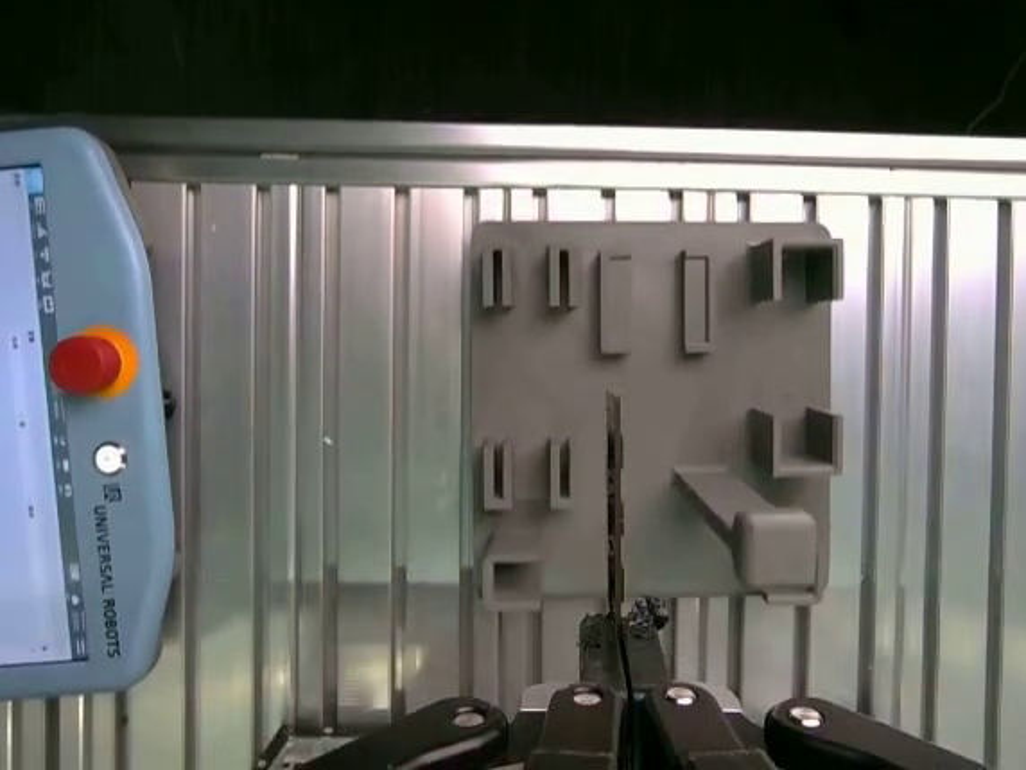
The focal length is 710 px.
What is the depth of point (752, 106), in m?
1.206
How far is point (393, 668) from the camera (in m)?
0.413
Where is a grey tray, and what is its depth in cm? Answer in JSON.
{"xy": [655, 402], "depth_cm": 40.8}
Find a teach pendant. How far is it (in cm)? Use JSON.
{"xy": [72, 429], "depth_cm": 36.3}
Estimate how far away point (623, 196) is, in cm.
41.2
